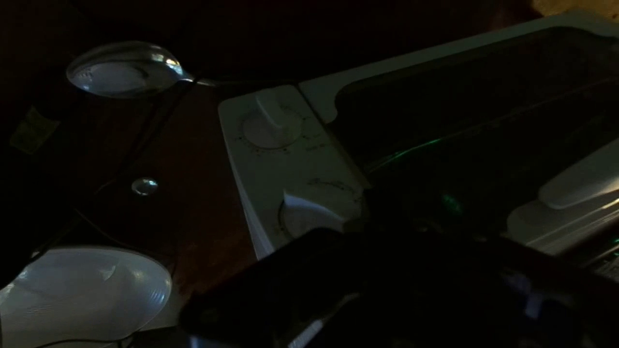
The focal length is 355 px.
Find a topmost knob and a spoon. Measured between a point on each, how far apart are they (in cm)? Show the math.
Topmost knob: at (276, 124), depth ~ 22.4 cm
Spoon: at (126, 72), depth ~ 21.2 cm
Gap in the image plane ~ 9.3 cm
Depth gap = 22.4 - 21.2 = 1.2 cm
Straight-line distance = sqrt(gap in the image plane**2 + depth gap**2) = sqrt(9.3**2 + 1.2**2) = 9.4 cm
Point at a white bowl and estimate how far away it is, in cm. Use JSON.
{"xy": [87, 289], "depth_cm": 37.1}
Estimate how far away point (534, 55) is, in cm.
31.1
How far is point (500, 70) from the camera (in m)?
0.298
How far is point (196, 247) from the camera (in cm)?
40.8
